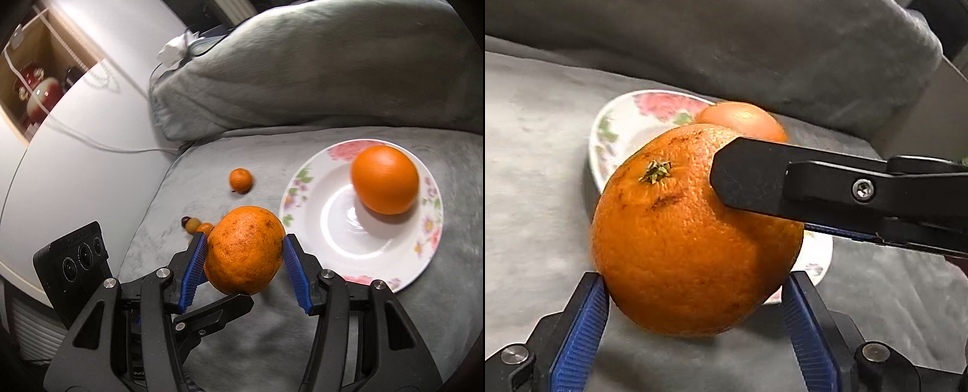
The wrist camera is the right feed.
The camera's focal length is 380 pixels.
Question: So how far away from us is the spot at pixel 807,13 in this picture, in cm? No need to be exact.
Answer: 35

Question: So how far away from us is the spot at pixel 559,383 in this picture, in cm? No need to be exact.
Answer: 7

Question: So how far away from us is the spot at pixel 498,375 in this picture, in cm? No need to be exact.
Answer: 6

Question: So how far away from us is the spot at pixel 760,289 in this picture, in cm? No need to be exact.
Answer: 11

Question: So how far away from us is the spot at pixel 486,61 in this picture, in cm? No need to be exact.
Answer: 24

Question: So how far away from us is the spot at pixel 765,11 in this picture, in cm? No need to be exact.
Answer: 33

